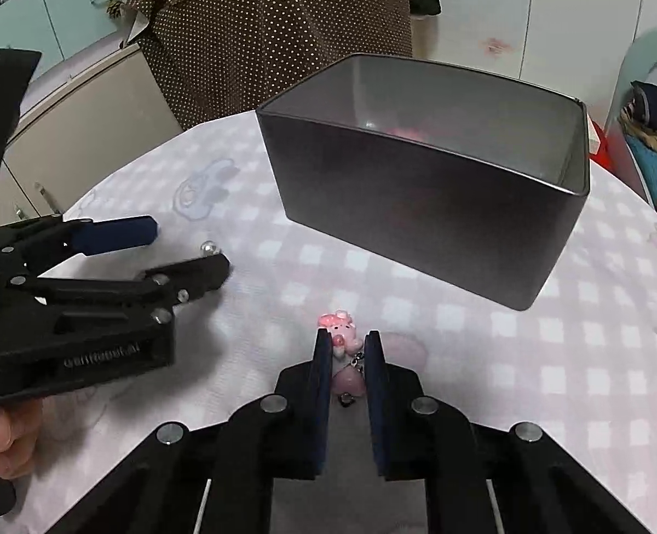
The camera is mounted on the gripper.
How much distance lies between the spot at pixel (x=554, y=305) and the spot at pixel (x=94, y=476), point to point, in m?
0.233

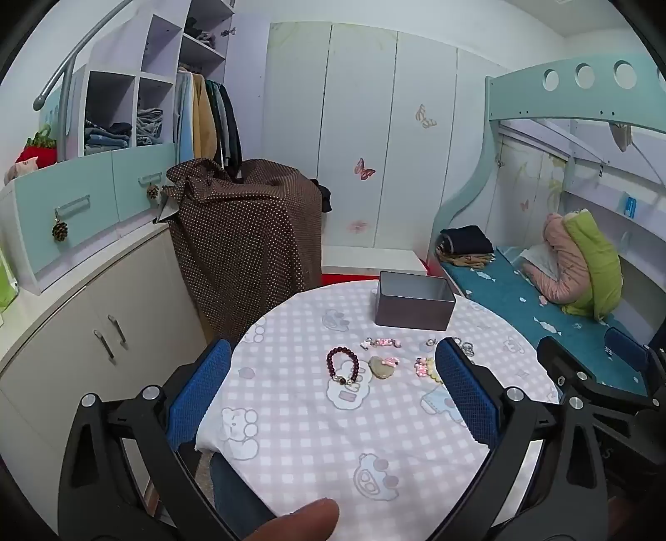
How much distance lies between the spot at pixel (x=429, y=287) and the spot at pixel (x=351, y=220), point to point, in m?
1.117

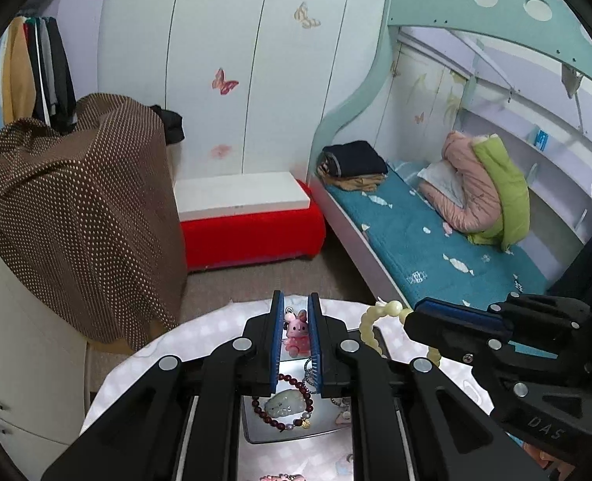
How much distance lies between the spot at pixel (x=141, y=314) and the spot at pixel (x=254, y=376), point to point, in m?
0.640

